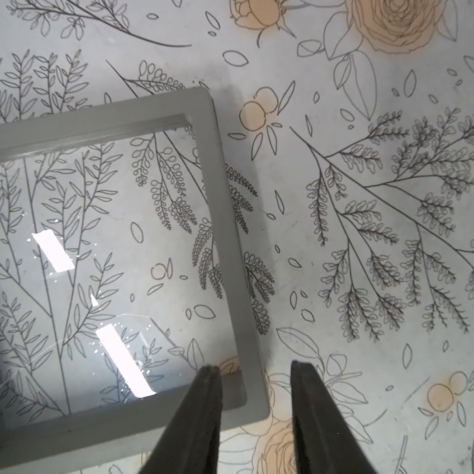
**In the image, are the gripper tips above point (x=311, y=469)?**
Yes.

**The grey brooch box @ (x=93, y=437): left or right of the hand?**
Left.

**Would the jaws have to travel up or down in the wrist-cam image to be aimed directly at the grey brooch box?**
Down.

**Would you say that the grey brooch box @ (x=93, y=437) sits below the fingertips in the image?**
Yes.

